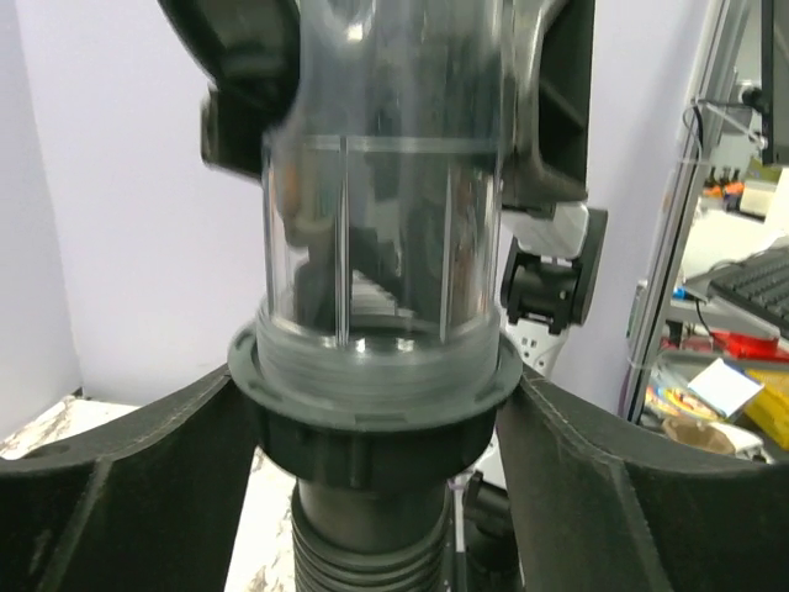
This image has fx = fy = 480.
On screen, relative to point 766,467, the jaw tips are higher.
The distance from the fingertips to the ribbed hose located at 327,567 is 0.060 m.
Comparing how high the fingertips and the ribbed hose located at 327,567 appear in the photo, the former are higher.
